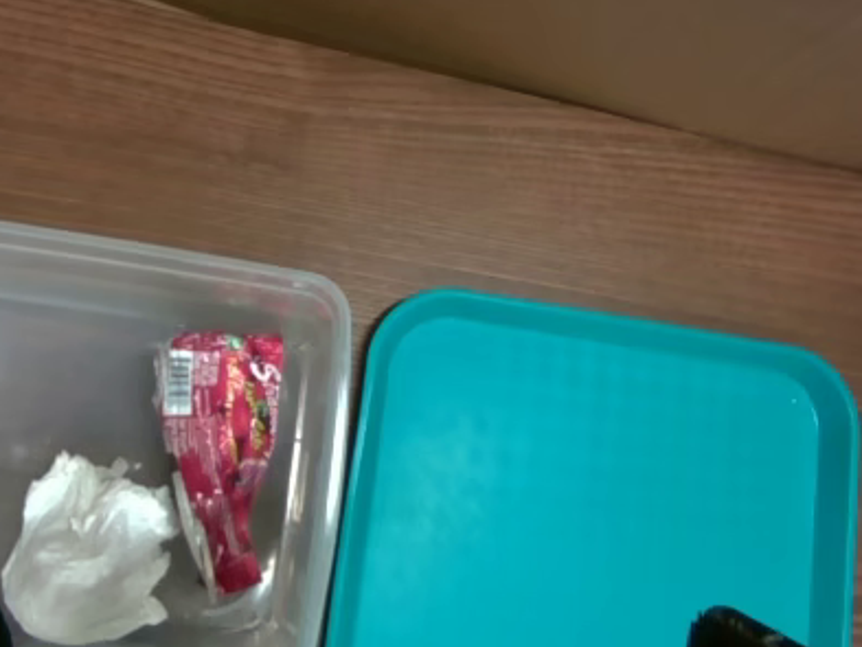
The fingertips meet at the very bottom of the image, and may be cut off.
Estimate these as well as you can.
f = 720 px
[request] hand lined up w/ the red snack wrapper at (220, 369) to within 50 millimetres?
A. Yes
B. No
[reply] B. No
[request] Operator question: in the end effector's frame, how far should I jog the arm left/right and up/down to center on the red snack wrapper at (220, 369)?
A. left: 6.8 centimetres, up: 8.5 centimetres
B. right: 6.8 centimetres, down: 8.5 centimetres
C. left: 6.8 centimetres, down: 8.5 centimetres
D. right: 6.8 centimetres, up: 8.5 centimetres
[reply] C. left: 6.8 centimetres, down: 8.5 centimetres
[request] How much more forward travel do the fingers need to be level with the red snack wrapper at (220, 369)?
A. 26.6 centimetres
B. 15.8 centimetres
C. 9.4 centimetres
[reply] A. 26.6 centimetres
